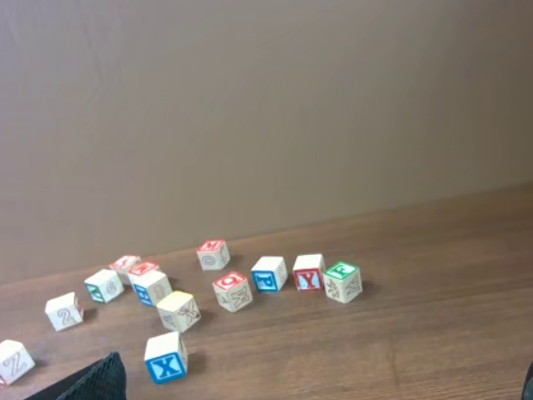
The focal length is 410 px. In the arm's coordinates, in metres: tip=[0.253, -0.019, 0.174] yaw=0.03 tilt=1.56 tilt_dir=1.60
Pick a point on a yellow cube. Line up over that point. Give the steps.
Yellow cube: at (177, 310)
Going straight down, the gripper lands: below the picture
Error right in the picture ≈ -0.183 m
Error up in the picture ≈ 0.281 m
Picture right, in the arm's axes = (cos(yaw), sin(yaw)) = (cos(0.03), sin(0.03)) = (1.000, 0.030)
Picture up, in the arm's axes = (-sin(yaw), cos(yaw)) = (-0.030, 1.000)
Move = error right * picture right + error up * picture up = -0.183 * (1.000, 0.030) + 0.281 * (-0.030, 1.000) = (-0.191, 0.276) m
Target = tip + move = (0.253, -0.019) + (-0.191, 0.276) = (0.062, 0.257) m
Distance to move = sqrt((-0.191)^2 + 0.276^2) = 0.336 m
Lined up to begin with (within 0.02 m)? 0.336 >= 0.02, so no
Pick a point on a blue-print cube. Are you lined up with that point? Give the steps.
Blue-print cube: at (166, 359)
Going straight down, the gripper lands: below the picture
Error right in the picture ≈ -0.170 m
Error up in the picture ≈ 0.209 m
Picture right, in the arm's axes = (cos(yaw), sin(yaw)) = (cos(0.03), sin(0.03)) = (1.000, 0.030)
Picture up, in the arm's axes = (-sin(yaw), cos(yaw)) = (-0.030, 1.000)
Move = error right * picture right + error up * picture up = -0.170 * (1.000, 0.030) + 0.209 * (-0.030, 1.000) = (-0.176, 0.204) m
Target = tip + move = (0.253, -0.019) + (-0.176, 0.204) = (0.077, 0.185) m
Distance to move = sqrt((-0.176)^2 + 0.204^2) = 0.269 m
Lined up (within 0.02 m)? 0.269 >= 0.02, so no
